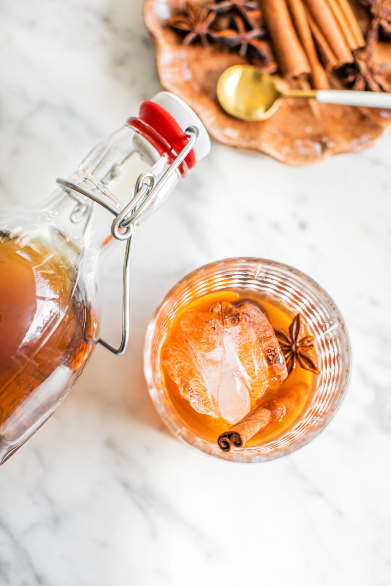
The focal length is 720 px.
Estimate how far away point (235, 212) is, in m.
0.354
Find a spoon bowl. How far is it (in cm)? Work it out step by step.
Position in the image: (248, 93)
Edge pixels: (218, 78), (277, 108)
Size in pixels = √((277 − 218)² + (108 − 78)²) = 66 px
Actual size ≈ 3.2 cm
Depth = focal length × actual size ÷ size in pixels = 720 × 3.2 ÷ 66 = 34.9 cm
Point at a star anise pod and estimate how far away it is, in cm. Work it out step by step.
Position in the image: (296, 347)
Edge pixels: (289, 326), (305, 369)
Size in pixels = √((305 − 289)² + (369 − 326)²) = 46 px
Actual size ≈ 2.1 cm
Depth = focal length × actual size ÷ size in pixels = 720 × 2.1 ÷ 46 = 32.9 cm
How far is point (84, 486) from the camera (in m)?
0.334
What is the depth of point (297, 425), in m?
0.310
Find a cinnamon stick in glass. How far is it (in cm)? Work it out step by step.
Position in the image: (262, 416)
Edge pixels: (220, 447), (307, 386)
Size in pixels = √((307 − 220)² + (447 − 386)²) = 106 px
Actual size ≈ 4.5 cm
Depth = focal length × actual size ÷ size in pixels = 720 × 4.5 ÷ 106 = 30.6 cm
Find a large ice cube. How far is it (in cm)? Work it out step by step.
Position in the image: (224, 359)
Edge pixels: (179, 390), (270, 326)
Size in pixels = √((270 − 179)² + (390 − 326)²) = 111 px
Actual size ≈ 4.7 cm
Depth = focal length × actual size ÷ size in pixels = 720 × 4.7 ÷ 111 = 30.5 cm
